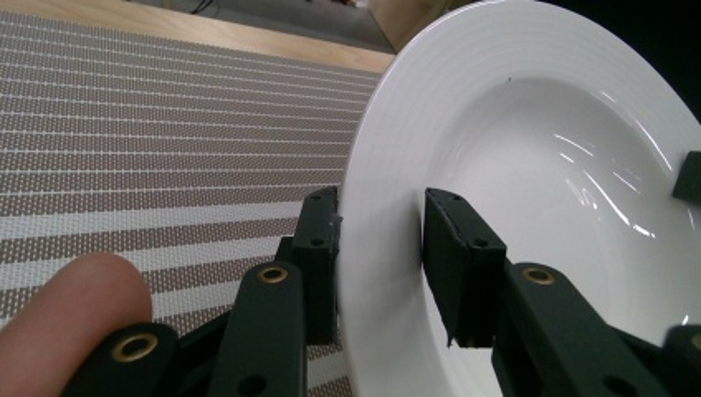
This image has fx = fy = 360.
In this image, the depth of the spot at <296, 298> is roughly 6cm.
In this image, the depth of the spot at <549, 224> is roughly 16cm.
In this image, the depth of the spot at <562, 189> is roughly 17cm.
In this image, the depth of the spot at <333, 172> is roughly 25cm.
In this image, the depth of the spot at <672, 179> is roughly 17cm.
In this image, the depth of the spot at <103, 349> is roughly 5cm.
